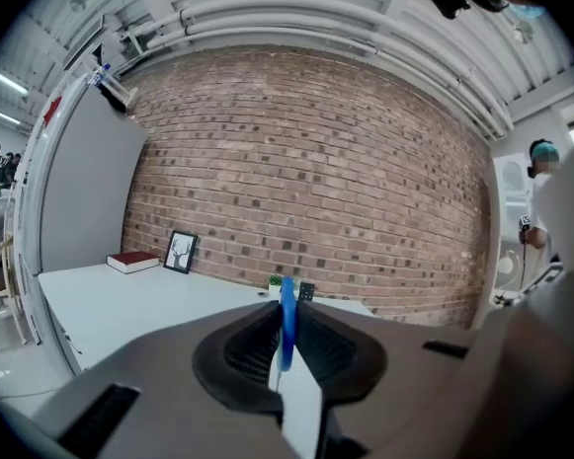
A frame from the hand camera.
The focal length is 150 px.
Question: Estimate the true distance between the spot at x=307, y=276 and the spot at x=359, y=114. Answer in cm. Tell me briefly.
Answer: About 102.7 centimetres.

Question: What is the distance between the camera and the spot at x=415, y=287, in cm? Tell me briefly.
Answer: Roughly 73.7 centimetres.

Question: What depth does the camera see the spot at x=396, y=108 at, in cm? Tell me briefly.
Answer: Approximately 76.9 centimetres.

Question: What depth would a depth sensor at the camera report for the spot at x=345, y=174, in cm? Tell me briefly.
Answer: I'd say 73.6 centimetres.

